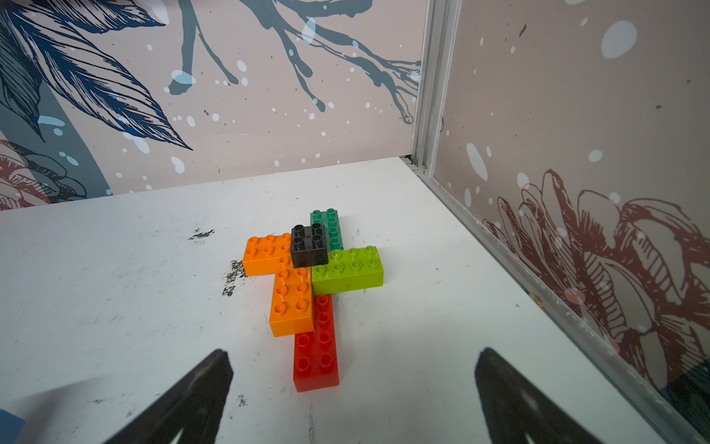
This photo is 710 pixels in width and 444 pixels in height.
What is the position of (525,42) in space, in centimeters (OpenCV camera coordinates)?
(18.9, -18.0, 27.2)

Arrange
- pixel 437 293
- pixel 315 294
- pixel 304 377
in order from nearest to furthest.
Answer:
pixel 304 377 < pixel 315 294 < pixel 437 293

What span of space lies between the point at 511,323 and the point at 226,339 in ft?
0.831

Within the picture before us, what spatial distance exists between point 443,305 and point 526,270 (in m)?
0.166

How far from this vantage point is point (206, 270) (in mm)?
277

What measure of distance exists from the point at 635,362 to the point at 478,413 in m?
0.186

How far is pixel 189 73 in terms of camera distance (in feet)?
1.241

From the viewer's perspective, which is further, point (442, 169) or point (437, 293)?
point (442, 169)

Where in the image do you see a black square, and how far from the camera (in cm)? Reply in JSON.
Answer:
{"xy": [307, 246], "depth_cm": 22.3}

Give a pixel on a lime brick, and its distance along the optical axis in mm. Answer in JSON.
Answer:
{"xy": [348, 271], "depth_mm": 224}

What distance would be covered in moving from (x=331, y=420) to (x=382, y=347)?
0.062 meters

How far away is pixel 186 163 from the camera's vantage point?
0.436m

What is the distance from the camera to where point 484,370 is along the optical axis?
0.295 ft

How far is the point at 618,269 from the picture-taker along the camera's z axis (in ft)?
0.747

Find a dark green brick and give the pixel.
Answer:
[329,224]

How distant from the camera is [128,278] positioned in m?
0.269

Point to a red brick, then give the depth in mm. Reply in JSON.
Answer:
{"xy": [315, 354], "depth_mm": 187}

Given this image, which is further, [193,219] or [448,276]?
[193,219]

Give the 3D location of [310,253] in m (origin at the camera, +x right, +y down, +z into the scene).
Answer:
(-0.037, 0.028, 0.219)

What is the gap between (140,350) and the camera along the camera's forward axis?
21.0cm

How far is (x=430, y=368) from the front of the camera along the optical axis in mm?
196
